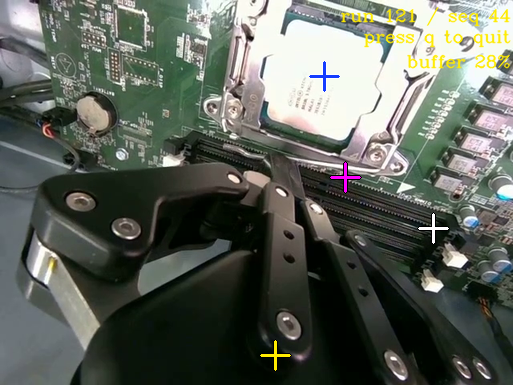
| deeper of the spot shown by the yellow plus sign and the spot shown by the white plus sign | the spot shown by the white plus sign |
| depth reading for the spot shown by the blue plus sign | 13.2 centimeters |
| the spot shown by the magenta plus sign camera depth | 16.4 centimeters |
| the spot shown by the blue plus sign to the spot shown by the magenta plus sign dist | 5.5 centimeters |
